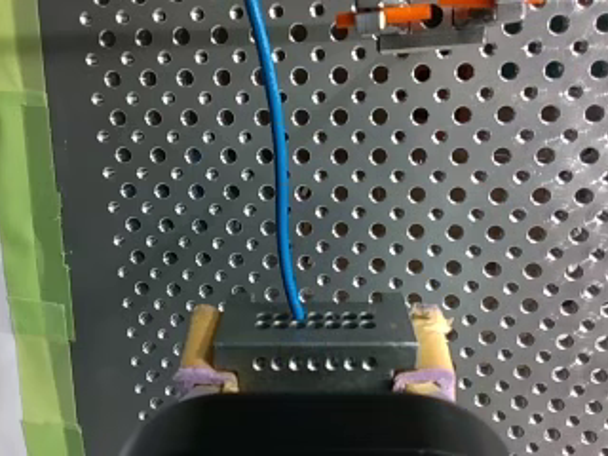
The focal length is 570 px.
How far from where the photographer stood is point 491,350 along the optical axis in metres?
0.314

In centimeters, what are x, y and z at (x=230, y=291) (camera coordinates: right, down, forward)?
(-4.3, 3.7, 33.2)

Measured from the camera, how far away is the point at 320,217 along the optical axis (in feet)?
1.012

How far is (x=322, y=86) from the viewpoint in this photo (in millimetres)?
284

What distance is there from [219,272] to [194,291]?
0.020m

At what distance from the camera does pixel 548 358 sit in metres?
0.312

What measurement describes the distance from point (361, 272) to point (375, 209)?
3.7cm

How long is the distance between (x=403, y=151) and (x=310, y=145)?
0.156 feet

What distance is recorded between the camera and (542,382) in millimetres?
315

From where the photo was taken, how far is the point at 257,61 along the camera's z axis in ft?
0.942

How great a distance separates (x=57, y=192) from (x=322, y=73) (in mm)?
166

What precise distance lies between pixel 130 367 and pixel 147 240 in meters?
0.088

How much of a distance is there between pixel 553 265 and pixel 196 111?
0.659 ft

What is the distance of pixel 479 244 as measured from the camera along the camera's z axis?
0.975ft

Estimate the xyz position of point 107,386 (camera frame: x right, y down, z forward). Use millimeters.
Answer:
(-126, 102, 366)

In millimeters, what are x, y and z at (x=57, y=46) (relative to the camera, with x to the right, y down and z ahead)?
(-128, -94, 302)

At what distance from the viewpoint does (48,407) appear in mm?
379

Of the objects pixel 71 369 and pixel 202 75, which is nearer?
pixel 202 75

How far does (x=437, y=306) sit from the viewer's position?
31.3 centimetres

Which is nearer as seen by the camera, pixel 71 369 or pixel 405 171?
pixel 405 171
